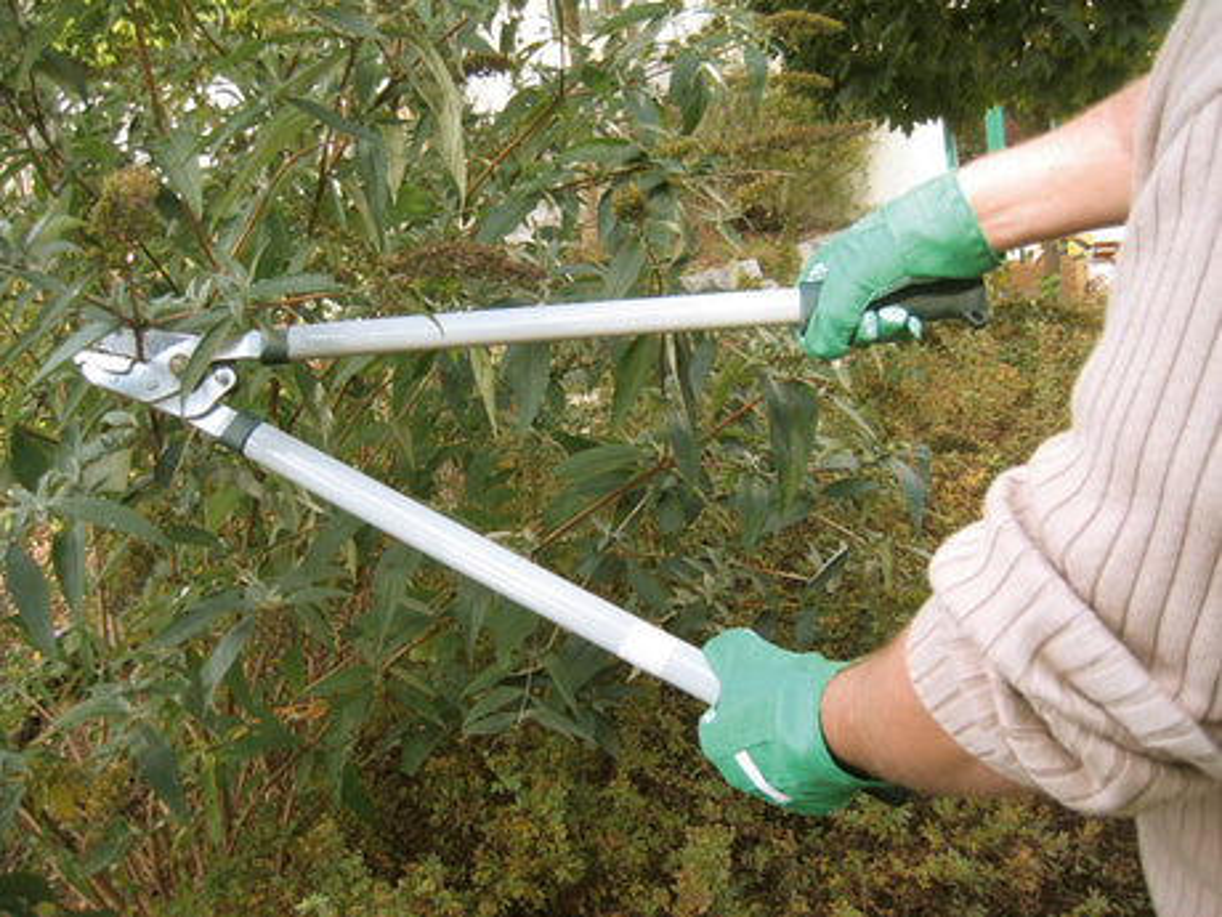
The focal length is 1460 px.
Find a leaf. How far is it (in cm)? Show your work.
Location: (442, 107)
Opposite edges: (421, 33), (466, 190)
Size in the image = √((466 − 421)² + (190 − 33)²) = 163 px
Actual size ≈ 12.8 cm
Depth = focal length × actual size / size in the image = 1460 × 12.8 / 163 = 114.7 cm
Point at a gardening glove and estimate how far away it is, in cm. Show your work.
Location: (888, 267)
Opposite edges: (800, 336), (968, 205)
Size in the image = √((968 − 800)² + (336 − 205)²) = 213 px
Actual size ≈ 15.6 cm
Depth = focal length × actual size / size in the image = 1460 × 15.6 / 213 = 106.9 cm
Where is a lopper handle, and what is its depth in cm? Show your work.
Location: (923, 299)
Opposite edges: (803, 299), (986, 301)
Size in the image = √((986 − 803)² + (301 − 299)²) = 183 px
Actual size ≈ 13.7 cm
Depth = focal length × actual size / size in the image = 1460 × 13.7 / 183 = 109.3 cm
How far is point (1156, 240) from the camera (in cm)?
76.4
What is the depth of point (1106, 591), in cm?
77.1
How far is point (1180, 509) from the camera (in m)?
0.746
